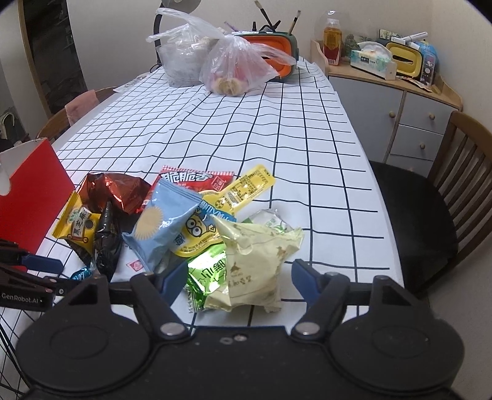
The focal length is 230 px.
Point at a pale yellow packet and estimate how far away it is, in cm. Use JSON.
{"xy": [257, 250], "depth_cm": 14.3}
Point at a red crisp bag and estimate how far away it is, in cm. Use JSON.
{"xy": [197, 181], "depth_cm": 26.1}
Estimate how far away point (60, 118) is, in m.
0.658
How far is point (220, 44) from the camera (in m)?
0.450
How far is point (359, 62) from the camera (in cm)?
61.5
